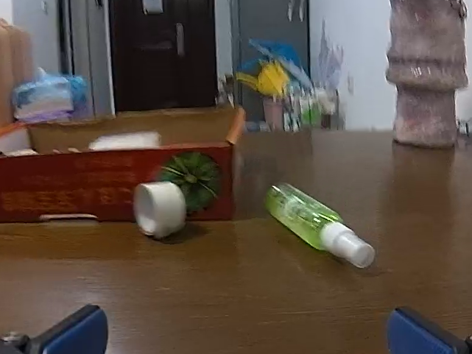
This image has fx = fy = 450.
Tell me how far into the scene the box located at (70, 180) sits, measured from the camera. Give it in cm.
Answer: 39.9
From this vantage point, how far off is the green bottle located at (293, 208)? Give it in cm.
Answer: 36.8
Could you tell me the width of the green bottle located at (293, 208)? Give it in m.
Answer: 0.032
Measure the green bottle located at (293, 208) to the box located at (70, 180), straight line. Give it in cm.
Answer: 20.7
